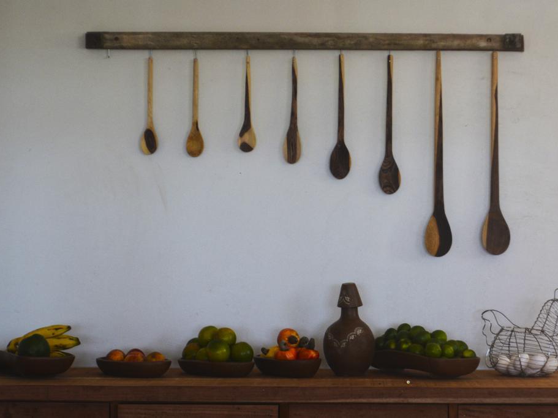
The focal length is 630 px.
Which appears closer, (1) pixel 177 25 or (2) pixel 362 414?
(2) pixel 362 414

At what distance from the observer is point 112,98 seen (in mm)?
2589

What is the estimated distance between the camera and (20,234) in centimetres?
256

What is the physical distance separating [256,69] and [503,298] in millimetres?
1355

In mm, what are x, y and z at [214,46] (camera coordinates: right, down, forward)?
(-262, -658, 2557)

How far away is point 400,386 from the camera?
211 centimetres

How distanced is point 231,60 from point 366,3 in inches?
23.6

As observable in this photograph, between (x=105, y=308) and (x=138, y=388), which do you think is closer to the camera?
(x=138, y=388)

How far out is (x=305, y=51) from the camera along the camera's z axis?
2586mm

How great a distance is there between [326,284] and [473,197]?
26.9 inches

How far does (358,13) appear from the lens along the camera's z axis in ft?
8.50

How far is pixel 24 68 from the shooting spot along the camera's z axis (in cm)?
259

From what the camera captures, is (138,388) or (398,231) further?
(398,231)

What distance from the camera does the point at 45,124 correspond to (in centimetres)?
258

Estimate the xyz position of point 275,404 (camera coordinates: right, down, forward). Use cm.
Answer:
(-1, 65, 211)

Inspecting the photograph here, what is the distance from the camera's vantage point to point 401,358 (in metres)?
2.29

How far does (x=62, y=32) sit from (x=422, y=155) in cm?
156

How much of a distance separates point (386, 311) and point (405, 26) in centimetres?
116

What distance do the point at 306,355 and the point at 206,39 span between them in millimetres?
1306

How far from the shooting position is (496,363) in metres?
2.34

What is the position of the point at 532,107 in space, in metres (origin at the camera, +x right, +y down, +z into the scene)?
(1.03, -0.41, 2.56)
